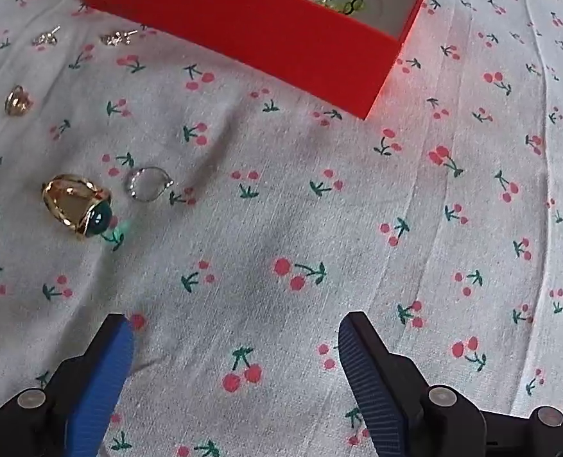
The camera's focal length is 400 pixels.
Of the green stone @ [79, 206] and the point at [530, 270], nearest the camera position is the green stone @ [79, 206].
Along the camera's viewing axis, the red box @ [235, 16] is 15.1 cm out.
Taking depth into account, the red box @ [235, 16] and the point at [293, 83] are 4.2 cm apart.
Checking the point at [365, 29] against the point at [293, 83], the one with less depth is the point at [365, 29].
The camera sees the point at [146, 184] at a depth of 15.3 cm.
